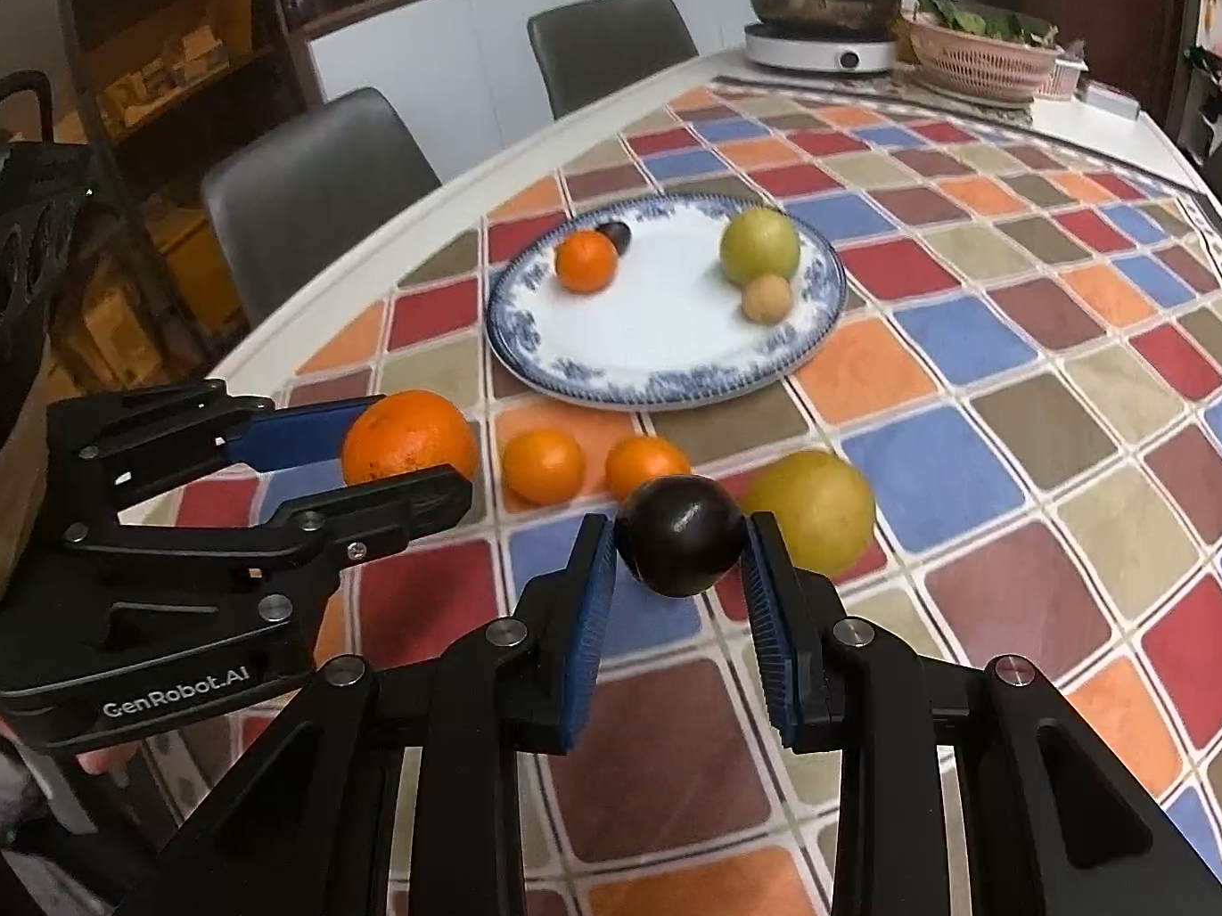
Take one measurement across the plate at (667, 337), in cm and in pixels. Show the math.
True span ~ 21.7 cm
Opposite edges: (487, 310), (846, 294)
Span in pixels = sqrt((846 - 487)**2 + (310 - 294)**2) = 359 px
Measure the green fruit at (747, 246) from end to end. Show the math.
True span ~ 4.8 cm
Opposite edges: (720, 250), (799, 239)
Span in pixels = sqrt((799 - 720)**2 + (250 - 239)**2) = 80 px
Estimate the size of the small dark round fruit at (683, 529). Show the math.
True span ~ 2.6 cm
Opposite edges: (633, 573), (727, 491)
Span in pixels = sqrt((727 - 633)**2 + (573 - 491)**2) = 125 px
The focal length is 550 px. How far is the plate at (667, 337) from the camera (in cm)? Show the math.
Depth = focal length * true span / span in pixels = 550 * 21.7 / 359 = 33.2 cm
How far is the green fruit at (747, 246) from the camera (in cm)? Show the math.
Depth = focal length * true span / span in pixels = 550 * 4.8 / 80 = 33.0 cm
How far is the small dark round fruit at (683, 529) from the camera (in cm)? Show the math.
Depth = focal length * true span / span in pixels = 550 * 2.6 / 125 = 11.4 cm
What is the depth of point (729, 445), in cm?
25.2
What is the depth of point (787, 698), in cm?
6.9
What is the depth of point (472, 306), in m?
0.36
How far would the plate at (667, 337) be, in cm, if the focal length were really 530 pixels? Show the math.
Depth = focal length * true span / span in pixels = 530 * 21.7 / 359 = 32.0 cm
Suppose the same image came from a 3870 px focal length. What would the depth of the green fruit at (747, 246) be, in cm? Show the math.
Depth = focal length * true span / span in pixels = 3870 * 4.8 / 80 = 232.2 cm
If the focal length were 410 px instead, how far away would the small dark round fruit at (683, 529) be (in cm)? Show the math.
Depth = focal length * true span / span in pixels = 410 * 2.6 / 125 = 8.5 cm
